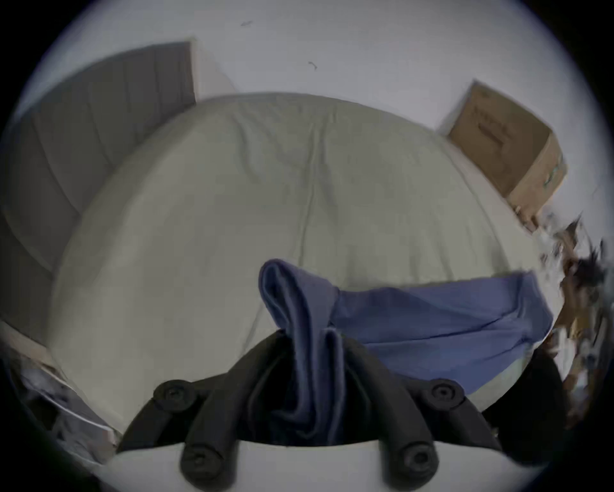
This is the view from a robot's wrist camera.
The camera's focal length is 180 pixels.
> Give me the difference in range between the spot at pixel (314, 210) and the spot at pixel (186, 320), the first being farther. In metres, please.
Looks like 0.088 m.
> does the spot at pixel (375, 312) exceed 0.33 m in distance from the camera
No
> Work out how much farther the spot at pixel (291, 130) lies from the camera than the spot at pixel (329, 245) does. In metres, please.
Something like 0.192 m.
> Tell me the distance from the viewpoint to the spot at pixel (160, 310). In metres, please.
0.168 m or so.
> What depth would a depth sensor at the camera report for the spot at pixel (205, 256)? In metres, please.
Estimated at 0.211 m.
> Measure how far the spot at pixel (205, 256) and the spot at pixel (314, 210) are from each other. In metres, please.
Roughly 0.160 m in a straight line.
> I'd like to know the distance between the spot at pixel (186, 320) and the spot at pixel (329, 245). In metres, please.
I get 0.193 m.
